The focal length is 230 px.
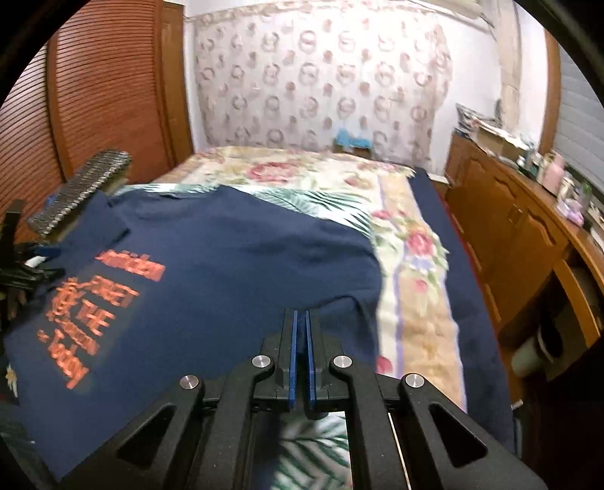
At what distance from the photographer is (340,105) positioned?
1.605m

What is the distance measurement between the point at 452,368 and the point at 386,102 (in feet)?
6.145

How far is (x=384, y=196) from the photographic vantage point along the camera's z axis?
953mm

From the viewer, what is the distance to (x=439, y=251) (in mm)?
682

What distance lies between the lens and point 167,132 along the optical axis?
108.3 centimetres

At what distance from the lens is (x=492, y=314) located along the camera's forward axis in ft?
3.069

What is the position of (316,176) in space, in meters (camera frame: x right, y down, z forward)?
(0.072, -0.384, 1.083)

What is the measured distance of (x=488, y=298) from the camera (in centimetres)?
99.9

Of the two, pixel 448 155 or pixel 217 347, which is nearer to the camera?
pixel 217 347

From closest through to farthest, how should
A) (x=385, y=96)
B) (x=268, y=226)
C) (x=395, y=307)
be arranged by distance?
(x=268, y=226), (x=395, y=307), (x=385, y=96)

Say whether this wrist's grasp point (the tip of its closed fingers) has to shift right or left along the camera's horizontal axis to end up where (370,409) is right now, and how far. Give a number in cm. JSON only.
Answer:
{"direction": "right", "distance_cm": 2.0}

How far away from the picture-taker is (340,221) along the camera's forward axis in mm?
340

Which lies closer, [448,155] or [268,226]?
[268,226]

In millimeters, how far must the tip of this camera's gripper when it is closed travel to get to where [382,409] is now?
76

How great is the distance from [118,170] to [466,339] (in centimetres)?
91.9

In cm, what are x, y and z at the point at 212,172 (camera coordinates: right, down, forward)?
(-47.5, -44.8, 112.5)

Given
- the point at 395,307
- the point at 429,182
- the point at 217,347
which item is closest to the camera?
the point at 217,347

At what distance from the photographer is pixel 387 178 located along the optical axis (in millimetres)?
1093

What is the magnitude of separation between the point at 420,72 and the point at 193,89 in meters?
1.986

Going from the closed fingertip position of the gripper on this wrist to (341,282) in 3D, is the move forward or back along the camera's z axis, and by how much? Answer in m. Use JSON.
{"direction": "forward", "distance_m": 0.119}

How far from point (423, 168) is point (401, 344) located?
1829mm

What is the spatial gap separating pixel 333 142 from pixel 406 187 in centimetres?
104.1

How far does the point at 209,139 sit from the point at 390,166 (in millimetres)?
1735

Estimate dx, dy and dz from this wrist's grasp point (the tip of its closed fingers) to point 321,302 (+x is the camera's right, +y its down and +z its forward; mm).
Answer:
(18, 9, 99)

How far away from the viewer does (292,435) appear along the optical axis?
141 millimetres

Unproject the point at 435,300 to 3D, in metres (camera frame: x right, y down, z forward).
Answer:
(0.349, 0.115, 0.537)

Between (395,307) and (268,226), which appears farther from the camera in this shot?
(395,307)
